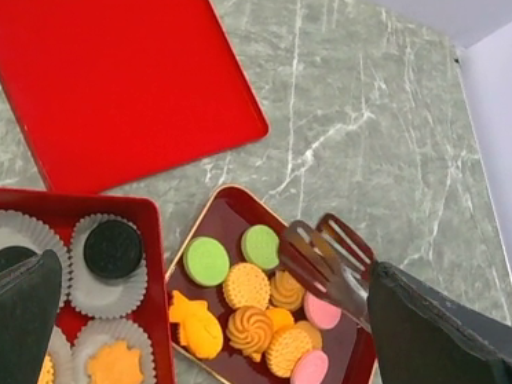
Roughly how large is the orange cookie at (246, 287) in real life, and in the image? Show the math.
Physical size ≈ 3.9 cm
Opposite edges: (246, 263), (246, 306)
Apparent size = 306 - 263 = 43 px
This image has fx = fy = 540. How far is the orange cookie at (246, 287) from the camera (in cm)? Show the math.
Distance from the camera = focal length × physical size / apparent size = 540 × 3.9 / 43 = 49.0 cm
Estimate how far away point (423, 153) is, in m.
0.74
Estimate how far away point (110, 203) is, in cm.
40.0
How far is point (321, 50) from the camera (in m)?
0.68
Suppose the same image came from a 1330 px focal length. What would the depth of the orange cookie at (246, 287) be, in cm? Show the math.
Distance from the camera = focal length × physical size / apparent size = 1330 × 3.9 / 43 = 120.6 cm
